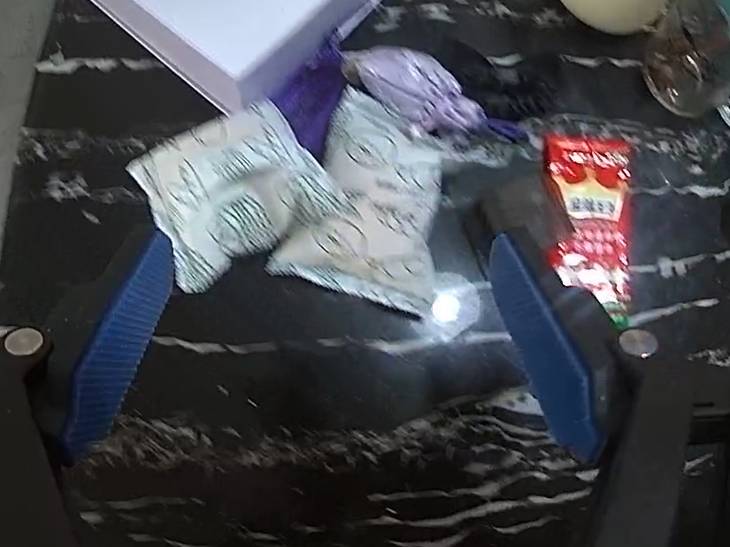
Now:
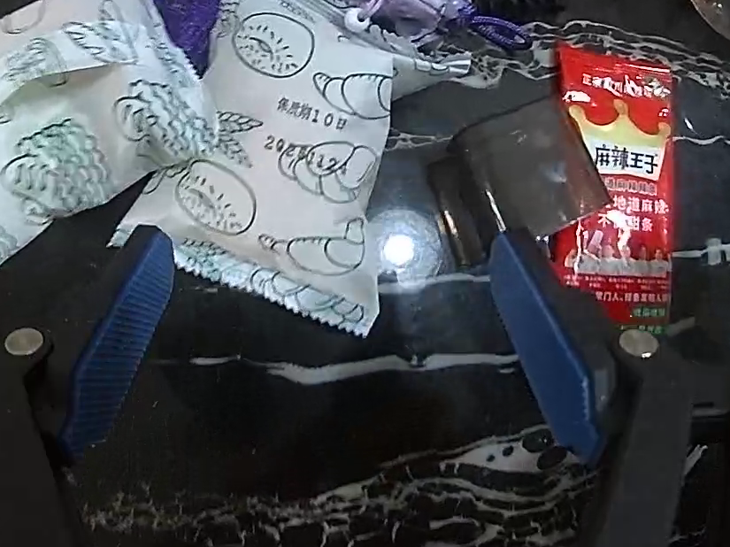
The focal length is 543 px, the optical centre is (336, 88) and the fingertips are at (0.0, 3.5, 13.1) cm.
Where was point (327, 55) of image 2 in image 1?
[402, 153]
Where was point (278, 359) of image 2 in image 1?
[372, 337]
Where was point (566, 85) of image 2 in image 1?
[551, 160]
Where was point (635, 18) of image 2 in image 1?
[607, 107]
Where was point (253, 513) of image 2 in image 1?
[358, 443]
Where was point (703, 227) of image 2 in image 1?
[656, 250]
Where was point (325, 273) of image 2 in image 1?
[405, 280]
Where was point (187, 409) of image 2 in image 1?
[316, 374]
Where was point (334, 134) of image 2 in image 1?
[407, 198]
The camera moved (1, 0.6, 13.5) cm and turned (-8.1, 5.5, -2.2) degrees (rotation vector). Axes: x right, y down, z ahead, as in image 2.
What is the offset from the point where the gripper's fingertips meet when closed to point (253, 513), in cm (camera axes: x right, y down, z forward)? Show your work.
Same point in image 1: (358, 443)
Lens distortion: too large to triangulate
Depth by eye: about 15.6 cm
Right of the camera: about -3.1 cm
Down from the camera: about 16.0 cm
From the fingertips = (right, down, depth) - fingertips = (-3.1, 16.0, 15.6) - (0.0, 3.5, 13.1) = (-3.1, 12.5, 2.5) cm
If I closed now, would that point be between the fingertips? no
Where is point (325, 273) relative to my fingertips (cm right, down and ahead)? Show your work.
Same point in image 1: (405, 280)
Lens distortion: too large to triangulate
Depth by eye: about 17.1 cm
Right of the camera: about -0.4 cm
Down from the camera: about 6.1 cm
From the fingertips = (right, down, depth) - fingertips = (-0.4, 6.1, 17.1) - (0.0, 3.5, 13.1) = (-0.4, 2.6, 4.0) cm
If I closed now, would that point be between the fingertips? no
